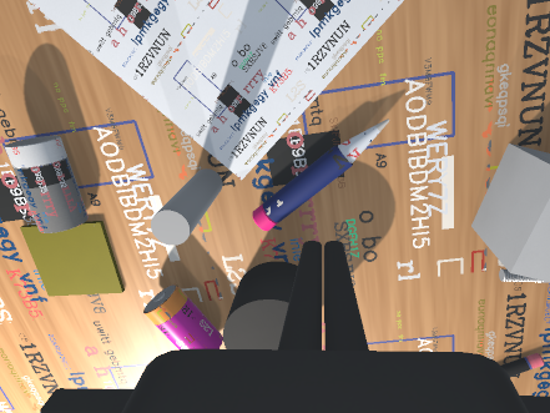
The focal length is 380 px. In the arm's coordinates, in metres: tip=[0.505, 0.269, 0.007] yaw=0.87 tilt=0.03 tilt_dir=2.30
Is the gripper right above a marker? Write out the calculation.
Marker: at (313, 179)
Where the gripper would land: (322, 184)
Offset right in the image ≈ -0.005 m
Offset up in the image ≈ 0.003 m
Image right, in the arm's axes = (cos(yaw), sin(yaw)) = (cos(0.87), sin(0.87)) = (0.645, 0.764)
Image up, in the arm's axes = (-sin(yaw), cos(yaw)) = (-0.764, 0.645)
Move = offset right · image right + offset up · image up = -0.005 · (0.645, 0.764) + 0.003 · (-0.764, 0.645) = (-0.006, -0.002) m
New position = tip + move = (0.505, 0.269) + (-0.006, -0.002) = (0.499, 0.267) m
Distance to move = √((-0.006)² + (-0.002)²) = 0.006 m
Lined up (within 0.02 m)? 0.006 < 0.02, so yes
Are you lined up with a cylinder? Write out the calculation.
Cylinder: at (186, 207)
Where the gripper would land: (322, 184)
Offset right in the image ≈ -0.063 m
Offset up in the image ≈ 0.003 m
Image right, in the arm's axes = (cos(yaw), sin(yaw)) = (cos(0.87), sin(0.87)) = (0.645, 0.764)
Image up, in the arm's axes = (-sin(yaw), cos(yaw)) = (-0.764, 0.645)
Move = offset right · image right + offset up · image up = -0.063 · (0.645, 0.764) + 0.003 · (-0.764, 0.645) = (-0.043, -0.046) m
New position = tip + move = (0.505, 0.269) + (-0.043, -0.046) = (0.462, 0.223) m
Distance to move = √((-0.043)² + (-0.046)²) = 0.063 m
Lined up (within 0.02 m)? 0.063 ≥ 0.02, so no
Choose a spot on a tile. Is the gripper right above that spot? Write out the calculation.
Tile: at (75, 260)
Where the gripper would land: (322, 184)
Offset right in the image ≈ -0.161 m
Offset up in the image ≈ -0.054 m
Image right, in the arm's axes = (cos(yaw), sin(yaw)) = (cos(0.87), sin(0.87)) = (0.645, 0.764)
Image up, in the arm's axes = (-sin(yaw), cos(yaw)) = (-0.764, 0.645)
Move = offset right · image right + offset up · image up = -0.161 · (0.645, 0.764) + (-0.054) · (-0.764, 0.645) = (-0.063, -0.158) m
New position = tip + move = (0.505, 0.269) + (-0.063, -0.158) = (0.442, 0.111) m
Distance to move = √((-0.063)² + (-0.158)²) = 0.170 m
Lined up (within 0.02 m)? 0.170 ≥ 0.02, so no
